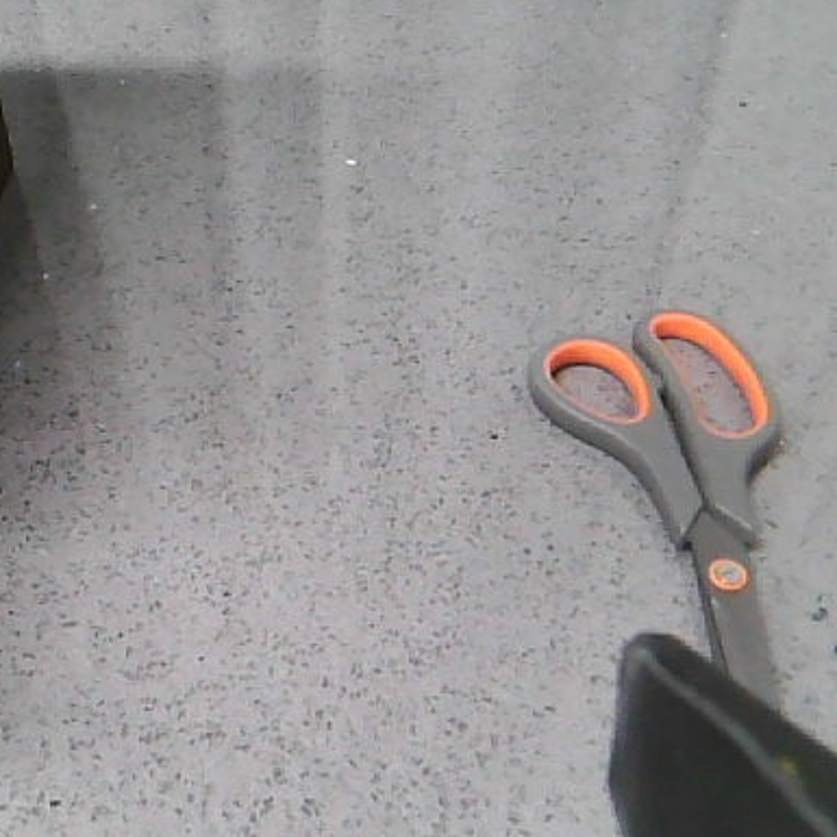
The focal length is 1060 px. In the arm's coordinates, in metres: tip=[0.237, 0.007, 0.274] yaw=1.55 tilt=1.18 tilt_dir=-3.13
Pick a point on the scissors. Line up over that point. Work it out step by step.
Scissors: at (698, 468)
Going straight down, the gripper lands: below the picture
Error right in the picture ≈ 0.119 m
Error up in the picture ≈ 0.169 m
Picture right, in the arm's axes = (cos(yaw), sin(yaw)) = (cos(1.55), sin(1.55)) = (0.021, 1.000)
Picture up, in the arm's axes = (-sin(yaw), cos(yaw)) = (-1.000, 0.021)
Move = error right · picture right + error up · picture up = 0.119 · (0.021, 1.000) + 0.169 · (-1.000, 0.021) = (-0.167, 0.123) m
Goal = tip + move = (0.237, 0.007) + (-0.167, 0.123) = (0.070, 0.130) m
Length of the move = √((-0.167)² + 0.123²) = 0.207 m
Lined up already (within 0.02 m)? 0.207 ≥ 0.02, so no
